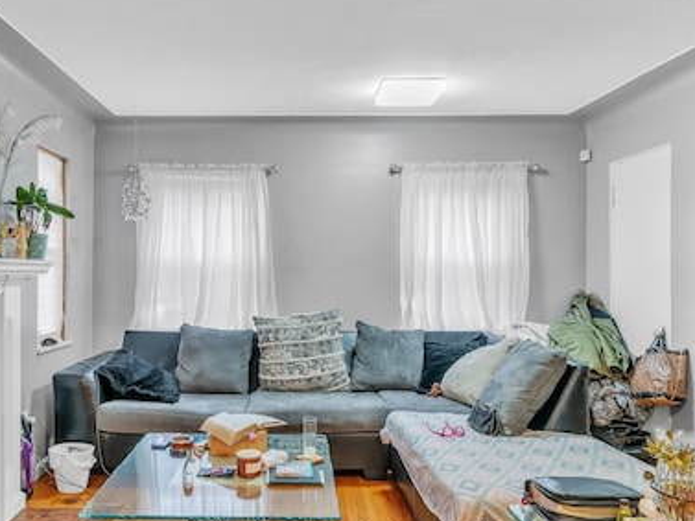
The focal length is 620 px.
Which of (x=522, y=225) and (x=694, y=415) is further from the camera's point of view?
(x=522, y=225)

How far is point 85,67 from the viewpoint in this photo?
3392 mm

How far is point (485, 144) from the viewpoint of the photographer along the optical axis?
4994 mm

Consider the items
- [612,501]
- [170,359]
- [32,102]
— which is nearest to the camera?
[612,501]

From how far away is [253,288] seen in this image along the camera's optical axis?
4704 mm

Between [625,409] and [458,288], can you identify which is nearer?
[625,409]

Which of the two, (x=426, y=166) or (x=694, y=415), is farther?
(x=426, y=166)

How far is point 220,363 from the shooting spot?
4180mm

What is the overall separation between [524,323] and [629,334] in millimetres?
715

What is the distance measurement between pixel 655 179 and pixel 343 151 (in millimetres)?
2106

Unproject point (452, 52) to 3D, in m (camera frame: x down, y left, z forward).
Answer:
(-1.09, -0.54, 3.39)

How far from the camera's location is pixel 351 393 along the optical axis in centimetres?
426

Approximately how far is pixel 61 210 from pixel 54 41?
0.86 meters

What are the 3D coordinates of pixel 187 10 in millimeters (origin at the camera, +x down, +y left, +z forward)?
(-1098, 708, 2708)

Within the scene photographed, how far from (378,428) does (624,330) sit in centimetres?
185

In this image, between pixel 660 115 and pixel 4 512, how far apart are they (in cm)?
435

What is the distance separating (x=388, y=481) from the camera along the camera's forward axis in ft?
12.7

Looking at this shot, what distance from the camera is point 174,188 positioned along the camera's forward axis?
184 inches

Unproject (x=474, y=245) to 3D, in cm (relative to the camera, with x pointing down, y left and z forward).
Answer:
(-11, -95, 489)

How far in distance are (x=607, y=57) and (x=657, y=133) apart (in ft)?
2.70

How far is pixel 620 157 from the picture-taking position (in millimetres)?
4556

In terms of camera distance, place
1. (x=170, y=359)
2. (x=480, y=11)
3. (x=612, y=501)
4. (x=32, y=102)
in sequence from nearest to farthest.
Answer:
(x=612, y=501) → (x=480, y=11) → (x=32, y=102) → (x=170, y=359)

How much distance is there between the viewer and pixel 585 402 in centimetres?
335
